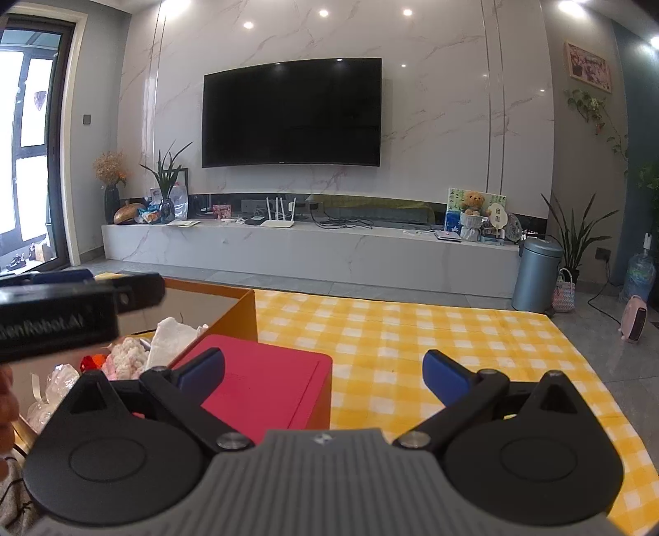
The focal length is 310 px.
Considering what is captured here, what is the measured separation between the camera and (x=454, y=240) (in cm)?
166.4

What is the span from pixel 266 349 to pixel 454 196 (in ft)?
5.932

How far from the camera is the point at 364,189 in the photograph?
6.171 feet

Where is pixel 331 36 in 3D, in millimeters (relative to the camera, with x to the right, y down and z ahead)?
(40, -1576, 1564)

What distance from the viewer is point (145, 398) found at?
0.078 metres

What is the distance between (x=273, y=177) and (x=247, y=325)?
1785mm

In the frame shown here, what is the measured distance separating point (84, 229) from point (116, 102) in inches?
48.18

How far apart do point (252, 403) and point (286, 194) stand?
1924 mm

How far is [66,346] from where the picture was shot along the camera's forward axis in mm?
70

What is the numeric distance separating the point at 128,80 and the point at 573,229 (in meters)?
3.699

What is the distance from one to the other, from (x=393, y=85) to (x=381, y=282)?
1.230 meters

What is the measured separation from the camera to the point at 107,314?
0.277 ft

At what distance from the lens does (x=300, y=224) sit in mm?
1875

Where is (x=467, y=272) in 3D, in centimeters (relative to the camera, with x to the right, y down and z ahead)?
(81.9, -3.3, 165.2)

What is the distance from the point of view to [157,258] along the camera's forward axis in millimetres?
2092

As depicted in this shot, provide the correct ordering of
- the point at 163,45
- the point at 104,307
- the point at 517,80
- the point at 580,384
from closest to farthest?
the point at 104,307
the point at 580,384
the point at 517,80
the point at 163,45

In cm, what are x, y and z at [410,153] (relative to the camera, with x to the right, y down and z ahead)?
(52.1, -76.6, 174.1)

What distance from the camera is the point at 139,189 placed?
222.6 centimetres

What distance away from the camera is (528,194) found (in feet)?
5.383

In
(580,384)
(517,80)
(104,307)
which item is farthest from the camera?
(517,80)

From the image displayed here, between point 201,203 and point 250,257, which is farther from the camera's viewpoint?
point 201,203

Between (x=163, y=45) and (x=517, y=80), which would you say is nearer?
(x=517, y=80)

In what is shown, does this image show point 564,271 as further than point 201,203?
No
